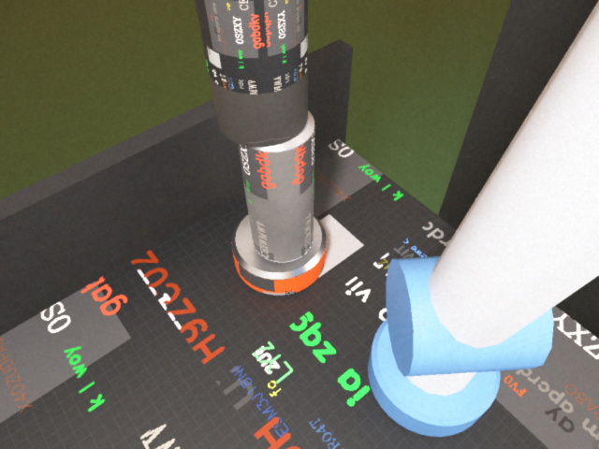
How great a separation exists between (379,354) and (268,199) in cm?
14.1

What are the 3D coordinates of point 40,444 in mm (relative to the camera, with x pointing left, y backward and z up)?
(190, -349, -162)

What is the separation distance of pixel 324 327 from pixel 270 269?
0.067 metres

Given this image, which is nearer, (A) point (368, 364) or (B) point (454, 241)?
(B) point (454, 241)

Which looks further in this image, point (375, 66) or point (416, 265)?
point (375, 66)

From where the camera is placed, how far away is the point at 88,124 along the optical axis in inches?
67.01

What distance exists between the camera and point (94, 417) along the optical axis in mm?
361

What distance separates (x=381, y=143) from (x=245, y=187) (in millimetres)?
1334

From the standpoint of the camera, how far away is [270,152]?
30.1cm

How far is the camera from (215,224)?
1.561ft

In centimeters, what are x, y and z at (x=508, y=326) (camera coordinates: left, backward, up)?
(-10.0, -22.6, -4.9)

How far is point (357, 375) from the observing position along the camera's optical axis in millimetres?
378

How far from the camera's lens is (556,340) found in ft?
1.292

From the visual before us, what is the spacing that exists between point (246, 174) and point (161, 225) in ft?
0.506

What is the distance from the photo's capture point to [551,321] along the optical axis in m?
0.260

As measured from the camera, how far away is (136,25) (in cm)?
212.2

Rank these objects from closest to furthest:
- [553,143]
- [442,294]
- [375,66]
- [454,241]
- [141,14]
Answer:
[553,143] < [454,241] < [442,294] < [375,66] < [141,14]

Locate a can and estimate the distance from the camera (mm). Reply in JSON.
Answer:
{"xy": [281, 195], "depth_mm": 333}
